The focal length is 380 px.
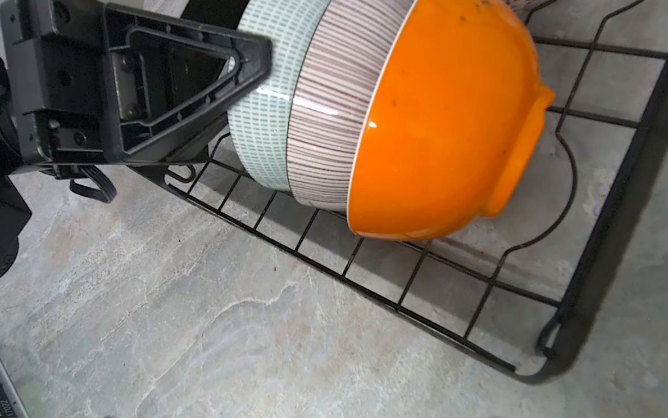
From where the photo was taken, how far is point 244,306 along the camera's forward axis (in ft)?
0.893

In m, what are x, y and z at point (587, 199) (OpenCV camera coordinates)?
(0.136, -0.004, 0.216)

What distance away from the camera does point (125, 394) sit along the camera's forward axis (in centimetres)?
28.6

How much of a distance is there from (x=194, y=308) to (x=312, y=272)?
0.103 meters

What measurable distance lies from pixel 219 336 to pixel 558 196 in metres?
0.235

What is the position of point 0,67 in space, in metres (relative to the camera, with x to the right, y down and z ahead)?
(-0.153, -0.060, 0.163)

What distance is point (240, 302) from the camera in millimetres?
274

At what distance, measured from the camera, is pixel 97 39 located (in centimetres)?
16.5

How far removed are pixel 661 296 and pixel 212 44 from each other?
239 millimetres

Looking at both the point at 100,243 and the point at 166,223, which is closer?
the point at 166,223

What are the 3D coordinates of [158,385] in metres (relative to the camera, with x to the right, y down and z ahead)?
(-0.137, 0.128, 0.277)

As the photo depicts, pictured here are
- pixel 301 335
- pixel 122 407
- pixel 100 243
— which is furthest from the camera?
pixel 100 243

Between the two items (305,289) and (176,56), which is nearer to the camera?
(176,56)

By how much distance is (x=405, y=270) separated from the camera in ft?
0.783

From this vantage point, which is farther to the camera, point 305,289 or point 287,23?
point 305,289

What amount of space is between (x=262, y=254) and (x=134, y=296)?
12.9 cm

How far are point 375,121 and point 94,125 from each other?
0.129m

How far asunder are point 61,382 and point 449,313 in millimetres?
333

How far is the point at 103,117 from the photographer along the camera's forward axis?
17.0cm

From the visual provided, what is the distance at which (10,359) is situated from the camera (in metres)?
0.345

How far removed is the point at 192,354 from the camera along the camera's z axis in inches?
10.83

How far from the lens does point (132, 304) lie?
1.019ft

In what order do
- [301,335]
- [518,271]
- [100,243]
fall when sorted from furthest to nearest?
[100,243], [301,335], [518,271]
